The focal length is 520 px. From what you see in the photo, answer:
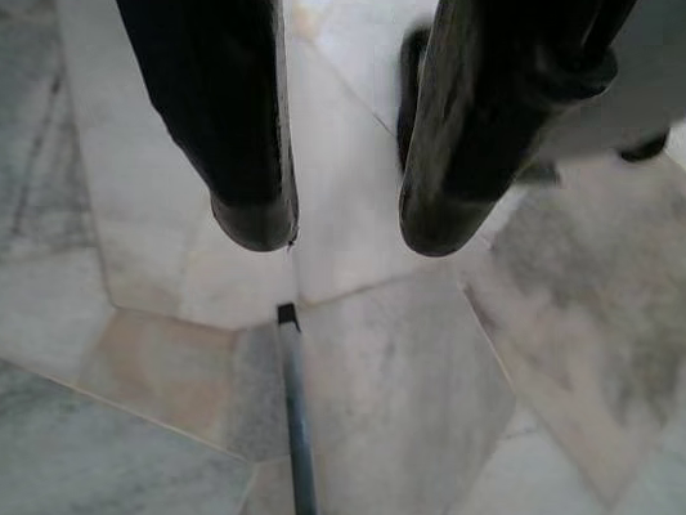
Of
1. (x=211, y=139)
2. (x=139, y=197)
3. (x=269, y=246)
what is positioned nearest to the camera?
(x=211, y=139)

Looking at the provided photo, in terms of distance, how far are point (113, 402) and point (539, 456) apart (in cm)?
55.8

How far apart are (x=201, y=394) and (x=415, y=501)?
1.016 feet

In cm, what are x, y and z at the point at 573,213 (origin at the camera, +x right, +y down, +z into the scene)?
(30.2, -5.9, 68.9)

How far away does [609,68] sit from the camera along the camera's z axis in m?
0.061

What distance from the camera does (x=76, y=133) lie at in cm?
63.3

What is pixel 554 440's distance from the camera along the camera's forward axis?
2.261ft

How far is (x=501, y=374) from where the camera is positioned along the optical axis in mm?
683

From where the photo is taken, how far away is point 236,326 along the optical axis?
2.171 ft

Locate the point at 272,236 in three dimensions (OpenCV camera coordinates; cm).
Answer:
(-1.2, -0.4, 8.8)

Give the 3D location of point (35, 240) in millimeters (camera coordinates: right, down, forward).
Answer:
(-381, -22, 637)

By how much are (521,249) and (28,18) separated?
66.8 cm

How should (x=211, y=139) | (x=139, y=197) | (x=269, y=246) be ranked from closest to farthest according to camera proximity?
(x=211, y=139)
(x=269, y=246)
(x=139, y=197)

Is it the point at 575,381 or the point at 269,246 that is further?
the point at 575,381

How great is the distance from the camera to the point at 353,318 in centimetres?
66.9

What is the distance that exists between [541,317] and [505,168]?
0.668 meters

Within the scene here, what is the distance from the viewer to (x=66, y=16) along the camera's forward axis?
2.031 ft

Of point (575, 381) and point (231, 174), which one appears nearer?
point (231, 174)

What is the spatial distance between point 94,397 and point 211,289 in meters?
0.203

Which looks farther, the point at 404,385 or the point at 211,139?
the point at 404,385

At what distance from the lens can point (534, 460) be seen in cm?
68.8

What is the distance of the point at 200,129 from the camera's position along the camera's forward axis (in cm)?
6.1

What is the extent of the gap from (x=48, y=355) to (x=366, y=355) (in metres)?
0.402
